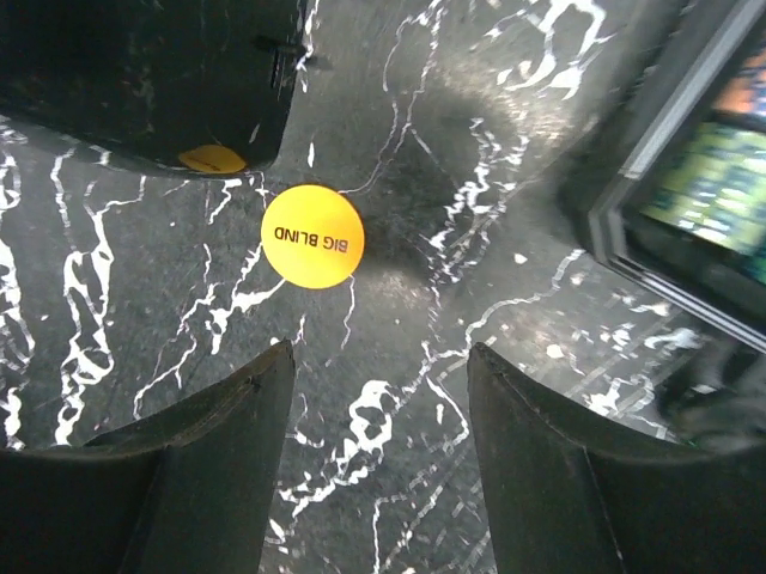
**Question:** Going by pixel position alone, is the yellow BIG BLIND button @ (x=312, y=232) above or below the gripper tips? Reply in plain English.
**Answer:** In the frame, the yellow BIG BLIND button @ (x=312, y=232) is above the gripper tips.

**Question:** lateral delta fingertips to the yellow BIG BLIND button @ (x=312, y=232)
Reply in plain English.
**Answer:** Laterally, the yellow BIG BLIND button @ (x=312, y=232) lies away from the gripper tips by 1.2 inches left.

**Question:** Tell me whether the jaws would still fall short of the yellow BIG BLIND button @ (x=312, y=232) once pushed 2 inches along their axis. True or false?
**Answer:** true

